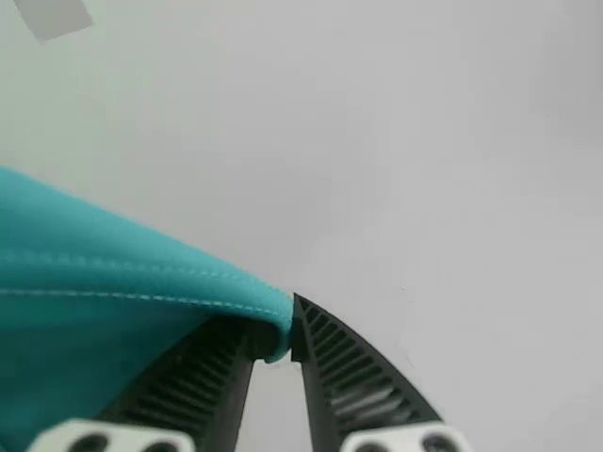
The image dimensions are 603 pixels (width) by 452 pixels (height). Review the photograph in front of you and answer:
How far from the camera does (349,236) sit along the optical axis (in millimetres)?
435

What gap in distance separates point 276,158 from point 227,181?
0.05m

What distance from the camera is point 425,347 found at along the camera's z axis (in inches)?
18.04

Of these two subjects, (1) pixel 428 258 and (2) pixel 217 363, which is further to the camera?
(1) pixel 428 258

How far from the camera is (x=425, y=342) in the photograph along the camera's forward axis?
0.46m

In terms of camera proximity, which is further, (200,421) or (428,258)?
(428,258)

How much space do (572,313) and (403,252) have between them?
20.1cm

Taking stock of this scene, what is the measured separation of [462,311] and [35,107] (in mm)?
477

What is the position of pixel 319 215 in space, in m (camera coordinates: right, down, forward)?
(0.009, -0.012, 0.431)

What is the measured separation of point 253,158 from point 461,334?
288 mm

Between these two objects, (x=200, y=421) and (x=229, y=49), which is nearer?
(x=200, y=421)

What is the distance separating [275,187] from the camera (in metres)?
0.42

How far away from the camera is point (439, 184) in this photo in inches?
17.19

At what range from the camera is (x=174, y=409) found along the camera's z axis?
8.3cm

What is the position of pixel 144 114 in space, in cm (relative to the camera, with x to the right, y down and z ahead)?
(-16.1, -10.9, 41.3)

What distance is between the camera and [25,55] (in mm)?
407

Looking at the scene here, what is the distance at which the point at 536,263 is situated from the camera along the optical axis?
454mm
